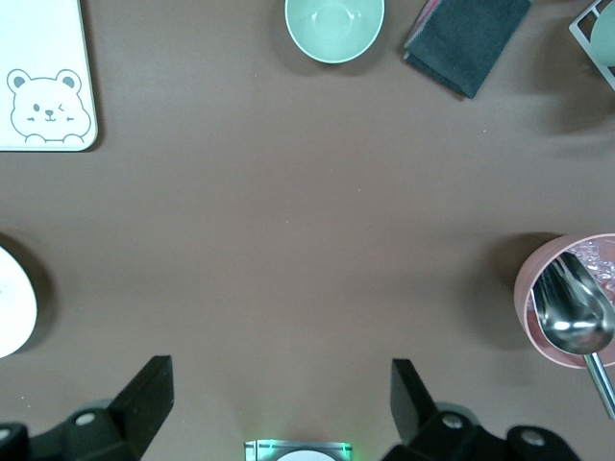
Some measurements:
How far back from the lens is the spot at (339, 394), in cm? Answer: Approximately 64.3 cm.
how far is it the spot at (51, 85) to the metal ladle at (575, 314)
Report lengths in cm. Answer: Roughly 81.3 cm.
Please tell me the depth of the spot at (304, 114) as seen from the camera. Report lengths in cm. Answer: About 52.8 cm.
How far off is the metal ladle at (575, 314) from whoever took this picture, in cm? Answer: About 52.7 cm.
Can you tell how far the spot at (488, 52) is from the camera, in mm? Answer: I'd estimate 488 mm.
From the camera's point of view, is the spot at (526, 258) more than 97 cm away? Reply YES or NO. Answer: NO
